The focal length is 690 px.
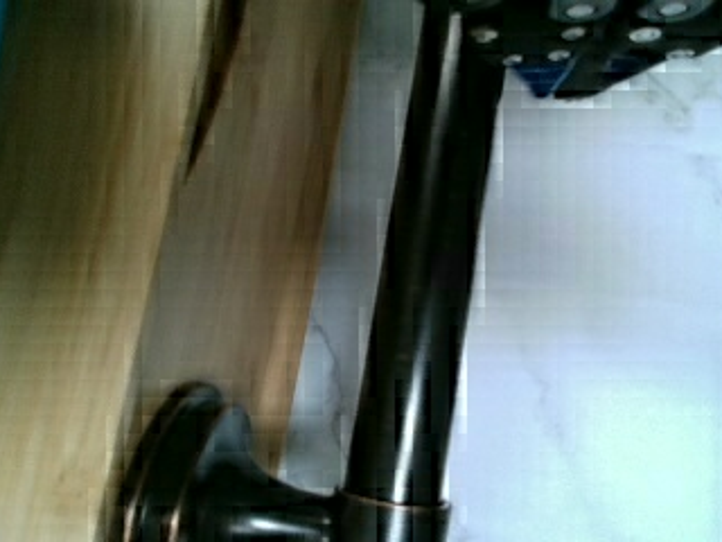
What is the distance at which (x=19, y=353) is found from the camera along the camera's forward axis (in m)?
0.125

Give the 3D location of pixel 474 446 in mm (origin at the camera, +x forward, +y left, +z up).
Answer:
(230, -38, -58)

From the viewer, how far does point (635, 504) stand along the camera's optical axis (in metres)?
0.220

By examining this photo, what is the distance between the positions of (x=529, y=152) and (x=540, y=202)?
0.73 inches

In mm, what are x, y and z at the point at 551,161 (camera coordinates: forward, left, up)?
(241, -67, 39)

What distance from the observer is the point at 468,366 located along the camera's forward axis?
235 mm

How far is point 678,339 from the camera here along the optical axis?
0.226 m

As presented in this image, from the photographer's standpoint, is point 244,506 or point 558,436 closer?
point 244,506

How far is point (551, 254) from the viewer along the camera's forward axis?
237 millimetres

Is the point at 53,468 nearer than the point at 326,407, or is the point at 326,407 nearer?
the point at 53,468

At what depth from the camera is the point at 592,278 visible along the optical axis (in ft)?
0.765

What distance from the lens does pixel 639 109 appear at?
24.0cm

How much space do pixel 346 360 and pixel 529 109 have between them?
0.110 metres

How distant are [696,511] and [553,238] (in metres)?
0.099

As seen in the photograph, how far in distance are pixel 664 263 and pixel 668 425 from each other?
5.4 cm

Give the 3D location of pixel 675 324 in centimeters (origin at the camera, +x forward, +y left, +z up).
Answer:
(22.7, -10.5, -1.8)

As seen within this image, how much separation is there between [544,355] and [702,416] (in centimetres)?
5.4

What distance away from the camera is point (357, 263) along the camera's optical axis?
24.5 cm

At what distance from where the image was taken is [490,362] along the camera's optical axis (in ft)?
0.767

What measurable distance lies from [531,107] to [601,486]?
132mm

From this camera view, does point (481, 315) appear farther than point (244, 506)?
Yes
